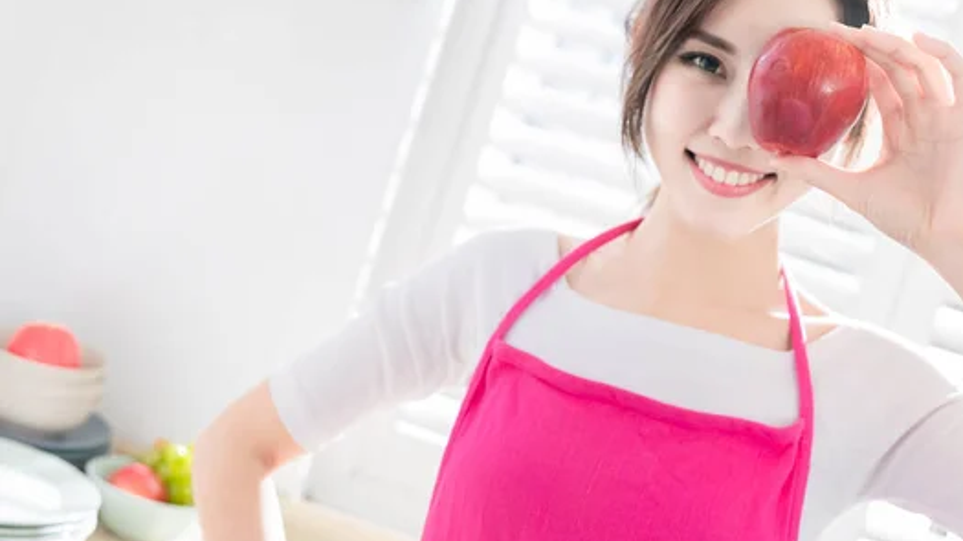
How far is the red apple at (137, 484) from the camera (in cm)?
176.4
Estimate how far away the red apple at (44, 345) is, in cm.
183.2
